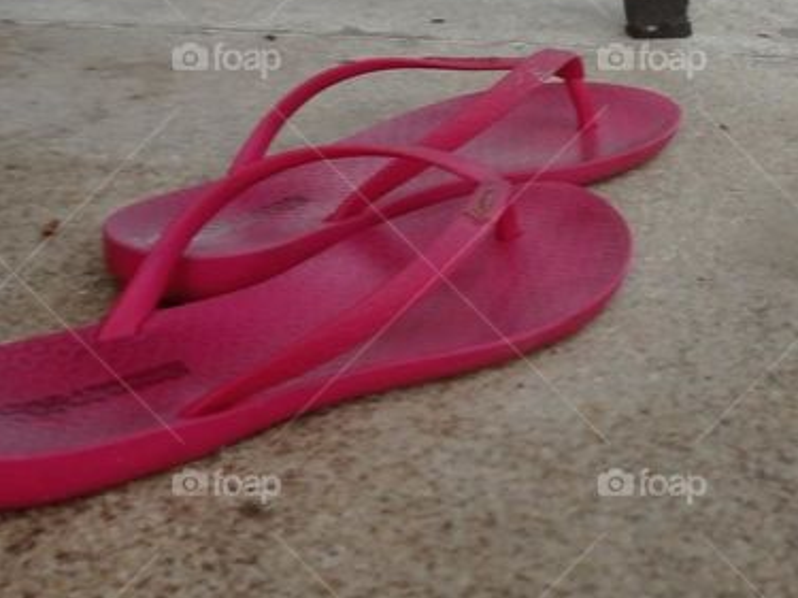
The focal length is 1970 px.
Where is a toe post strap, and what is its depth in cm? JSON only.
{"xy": [375, 307], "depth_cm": 52.6}
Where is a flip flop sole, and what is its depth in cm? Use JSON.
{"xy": [207, 343], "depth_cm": 54.4}
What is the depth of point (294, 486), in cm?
49.6
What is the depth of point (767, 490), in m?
0.501
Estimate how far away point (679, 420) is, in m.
0.530
